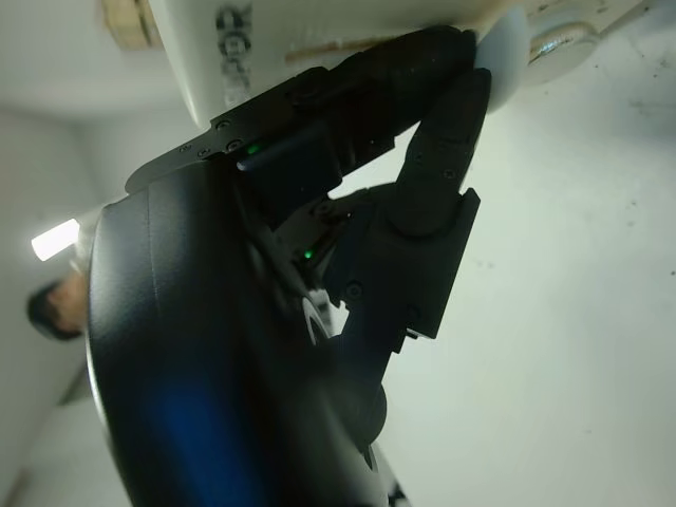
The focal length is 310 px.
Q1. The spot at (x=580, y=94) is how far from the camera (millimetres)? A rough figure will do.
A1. 132 millimetres.

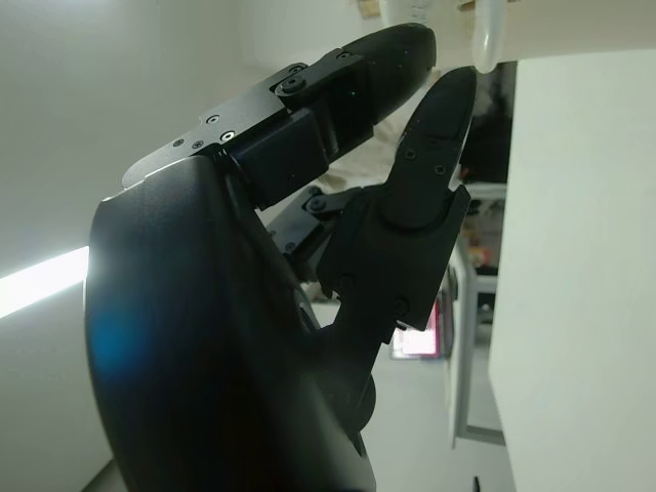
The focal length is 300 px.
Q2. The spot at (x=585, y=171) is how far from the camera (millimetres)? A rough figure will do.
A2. 296 millimetres.

